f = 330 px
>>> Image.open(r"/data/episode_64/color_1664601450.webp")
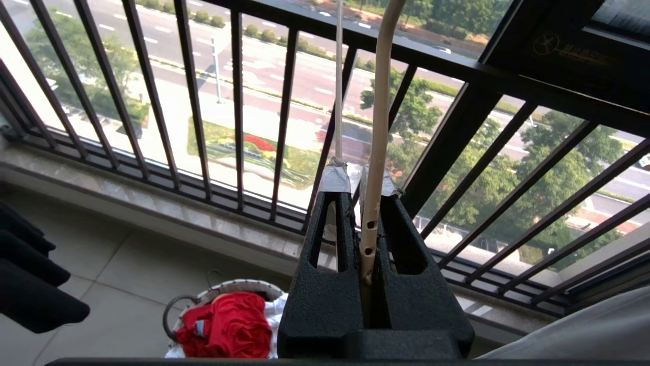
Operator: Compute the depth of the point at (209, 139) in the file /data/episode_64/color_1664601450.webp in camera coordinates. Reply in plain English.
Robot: Roughly 102.6 centimeters from the viewpoint.
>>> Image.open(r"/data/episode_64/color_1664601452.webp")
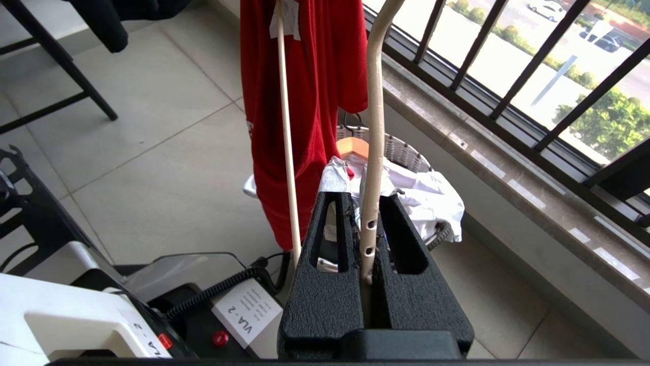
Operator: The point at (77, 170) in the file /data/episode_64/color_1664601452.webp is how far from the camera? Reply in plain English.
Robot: Its depth is about 103.5 centimeters.
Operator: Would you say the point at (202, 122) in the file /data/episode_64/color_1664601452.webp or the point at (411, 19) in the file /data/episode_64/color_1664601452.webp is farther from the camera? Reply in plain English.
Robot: The point at (202, 122) in the file /data/episode_64/color_1664601452.webp is farther.
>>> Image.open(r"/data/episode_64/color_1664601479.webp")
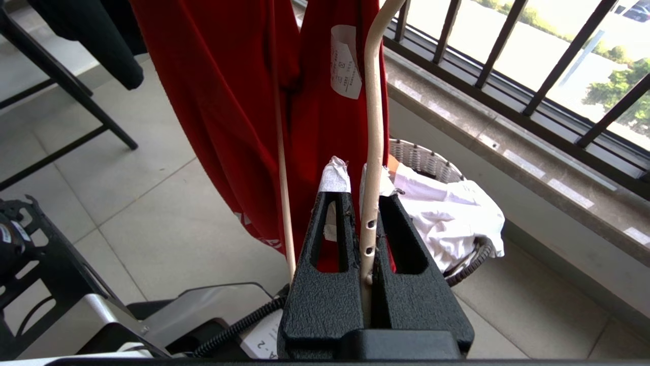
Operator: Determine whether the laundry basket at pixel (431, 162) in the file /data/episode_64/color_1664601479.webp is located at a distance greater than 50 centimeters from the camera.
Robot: yes
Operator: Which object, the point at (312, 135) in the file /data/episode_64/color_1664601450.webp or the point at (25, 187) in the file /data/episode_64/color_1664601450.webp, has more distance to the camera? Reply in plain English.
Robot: My answer is the point at (25, 187) in the file /data/episode_64/color_1664601450.webp.
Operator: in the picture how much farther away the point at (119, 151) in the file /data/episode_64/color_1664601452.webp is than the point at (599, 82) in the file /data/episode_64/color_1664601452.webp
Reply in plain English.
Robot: 43.5 centimeters farther.
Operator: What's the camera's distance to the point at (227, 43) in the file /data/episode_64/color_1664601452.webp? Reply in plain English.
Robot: About 135.3 centimeters.
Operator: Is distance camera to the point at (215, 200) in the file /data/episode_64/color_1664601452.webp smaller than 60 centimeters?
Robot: no
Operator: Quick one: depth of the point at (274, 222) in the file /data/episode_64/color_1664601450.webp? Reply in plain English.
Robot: About 119.9 centimeters.
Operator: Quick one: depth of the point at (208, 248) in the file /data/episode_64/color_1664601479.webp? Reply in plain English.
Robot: It's roughly 95.5 centimeters from the lens.
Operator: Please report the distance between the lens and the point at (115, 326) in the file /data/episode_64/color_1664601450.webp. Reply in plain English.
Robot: 121.6 centimeters, roughly.
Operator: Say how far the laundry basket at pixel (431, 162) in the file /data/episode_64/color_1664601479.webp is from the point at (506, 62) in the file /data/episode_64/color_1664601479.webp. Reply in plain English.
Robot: 30.3 centimeters
